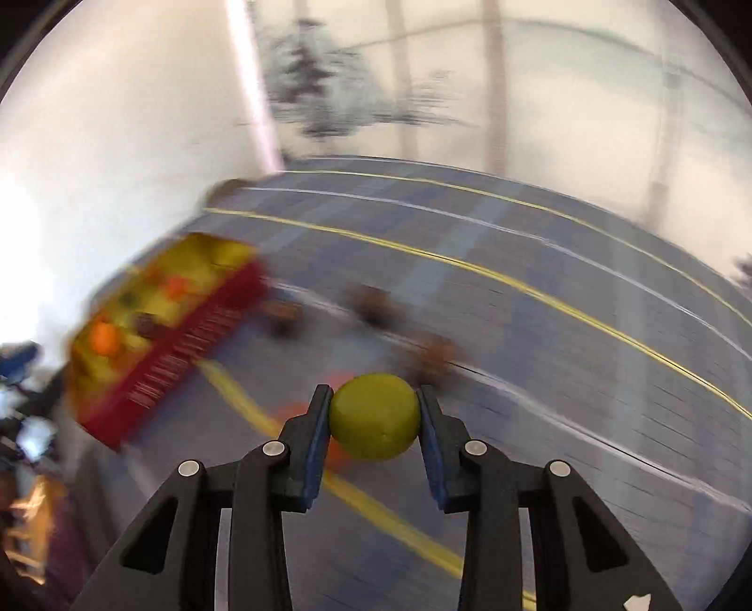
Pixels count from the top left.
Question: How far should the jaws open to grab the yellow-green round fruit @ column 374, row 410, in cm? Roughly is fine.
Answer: 3

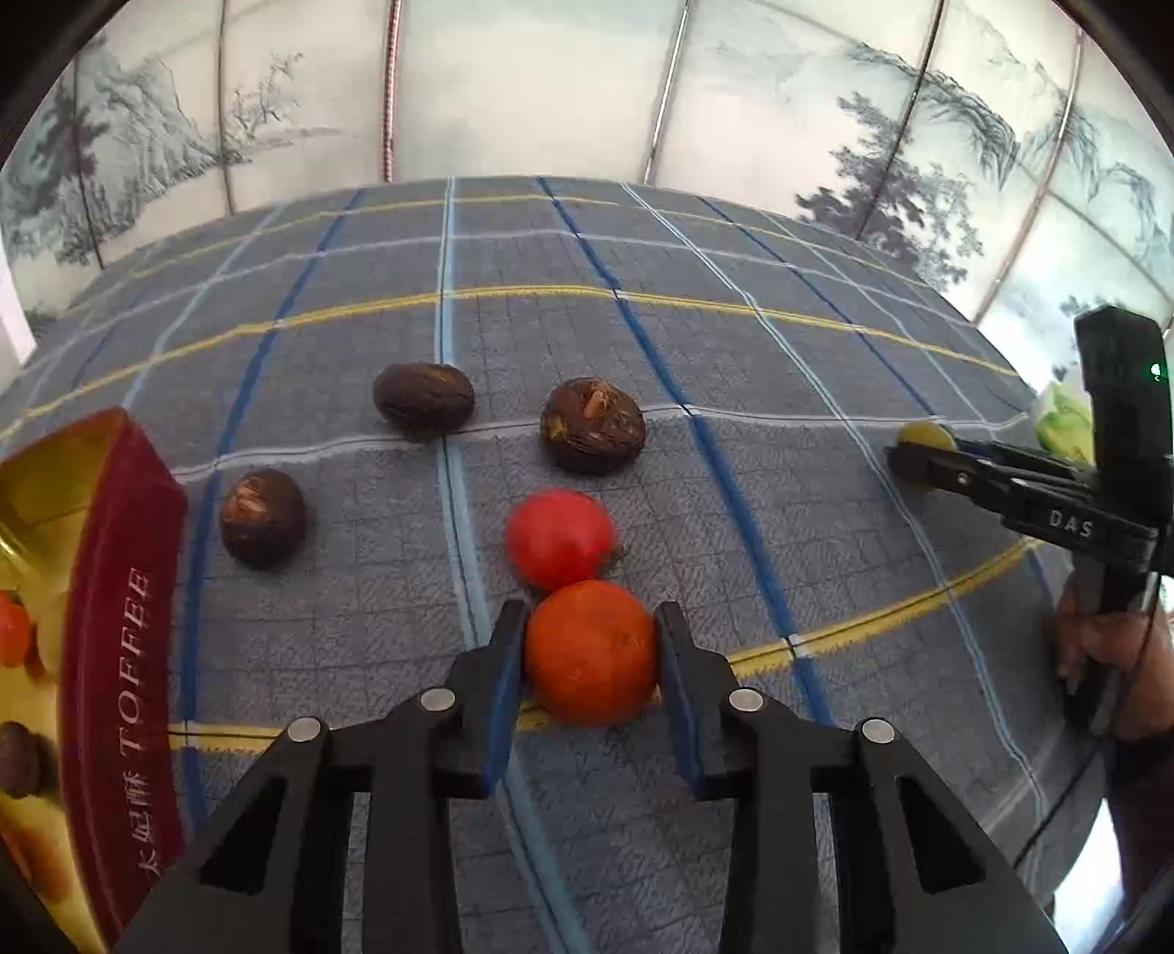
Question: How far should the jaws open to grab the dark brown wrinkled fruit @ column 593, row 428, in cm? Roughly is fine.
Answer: 4

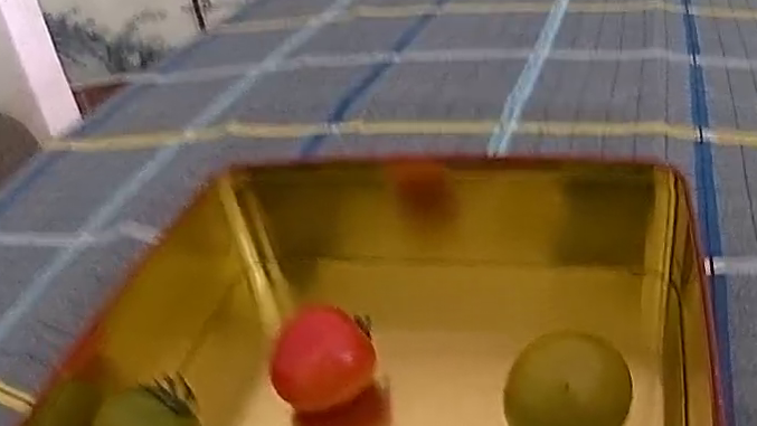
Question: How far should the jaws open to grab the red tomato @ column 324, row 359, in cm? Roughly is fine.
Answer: 3

